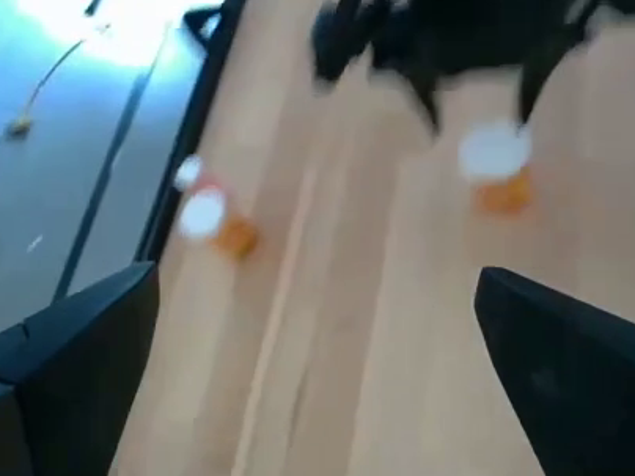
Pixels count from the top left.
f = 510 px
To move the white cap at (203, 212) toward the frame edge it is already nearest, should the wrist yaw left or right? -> Right
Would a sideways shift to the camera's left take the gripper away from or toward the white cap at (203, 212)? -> Toward
